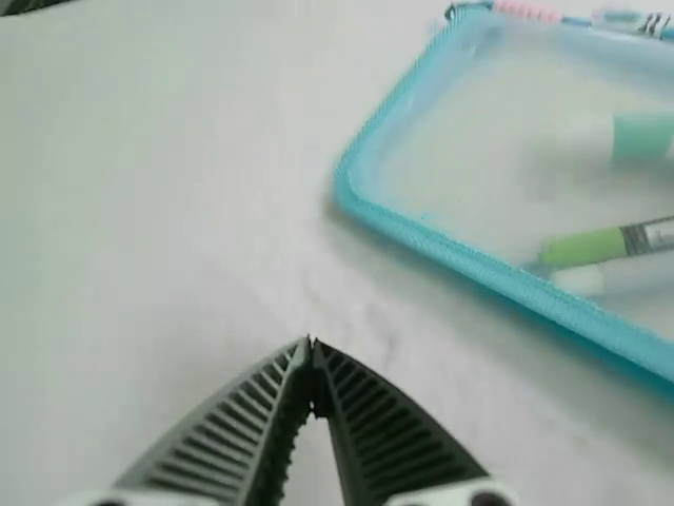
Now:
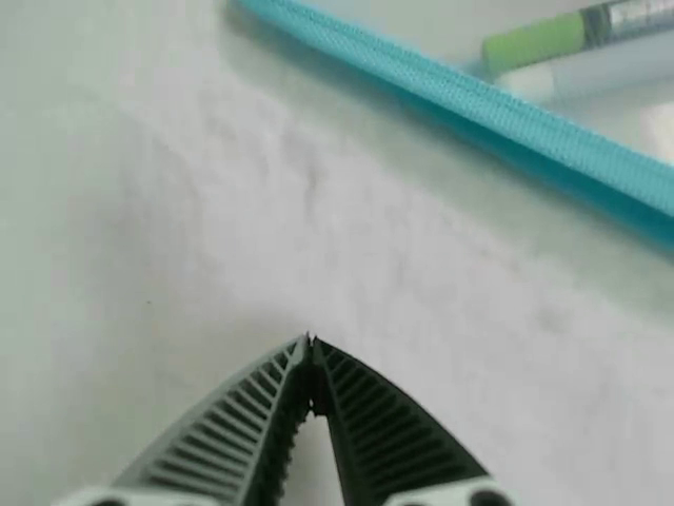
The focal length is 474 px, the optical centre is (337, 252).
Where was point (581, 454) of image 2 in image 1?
out of view
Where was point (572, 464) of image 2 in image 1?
out of view
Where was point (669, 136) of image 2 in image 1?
out of view
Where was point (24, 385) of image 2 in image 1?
out of view
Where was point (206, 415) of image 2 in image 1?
on the gripper
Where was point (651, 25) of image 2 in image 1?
out of view
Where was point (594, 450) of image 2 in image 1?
out of view
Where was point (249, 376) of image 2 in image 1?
on the gripper
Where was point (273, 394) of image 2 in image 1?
on the gripper
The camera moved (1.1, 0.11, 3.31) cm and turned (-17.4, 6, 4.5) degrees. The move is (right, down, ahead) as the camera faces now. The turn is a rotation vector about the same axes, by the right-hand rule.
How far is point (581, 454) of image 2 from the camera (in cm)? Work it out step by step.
In image 1: out of view, so can't triangulate
Depth by eye ≈ 12.7 cm
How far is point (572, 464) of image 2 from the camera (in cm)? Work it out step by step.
In image 1: out of view, so can't triangulate
Depth by eye ≈ 12.7 cm
